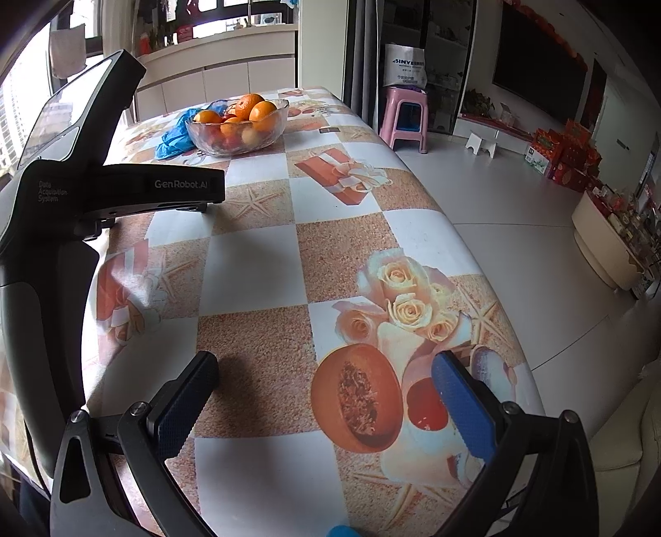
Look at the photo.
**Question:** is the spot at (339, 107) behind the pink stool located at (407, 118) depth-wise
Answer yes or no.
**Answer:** No.

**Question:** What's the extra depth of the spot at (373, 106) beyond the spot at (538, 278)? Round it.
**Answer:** Roughly 39 cm.

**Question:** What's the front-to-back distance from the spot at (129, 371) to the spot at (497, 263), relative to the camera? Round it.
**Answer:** Roughly 85 cm.

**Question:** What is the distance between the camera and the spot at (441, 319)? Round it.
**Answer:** Roughly 13 cm.

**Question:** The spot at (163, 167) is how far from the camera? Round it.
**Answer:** Roughly 9 cm.

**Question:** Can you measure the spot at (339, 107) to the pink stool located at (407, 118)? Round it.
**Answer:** Roughly 141 cm.

